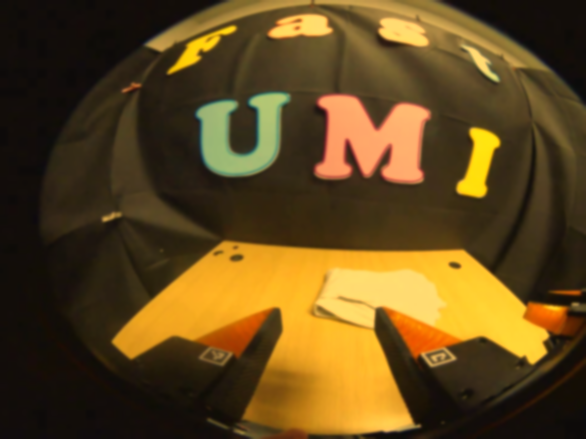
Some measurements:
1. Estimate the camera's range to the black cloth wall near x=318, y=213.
25.7 inches.
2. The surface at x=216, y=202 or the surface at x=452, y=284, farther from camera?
The surface at x=216, y=202.
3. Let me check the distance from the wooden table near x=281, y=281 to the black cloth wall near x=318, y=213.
11.0 inches.
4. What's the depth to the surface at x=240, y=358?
3.0 inches.
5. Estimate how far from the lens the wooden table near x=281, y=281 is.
22.2 inches.
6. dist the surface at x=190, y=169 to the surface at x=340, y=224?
23.7 inches.
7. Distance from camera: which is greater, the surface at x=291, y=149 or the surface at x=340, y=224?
The surface at x=340, y=224.
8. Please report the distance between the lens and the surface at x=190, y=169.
25.2 inches.
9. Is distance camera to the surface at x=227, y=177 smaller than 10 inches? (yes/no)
No.
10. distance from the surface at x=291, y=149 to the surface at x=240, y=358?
22.8 inches.
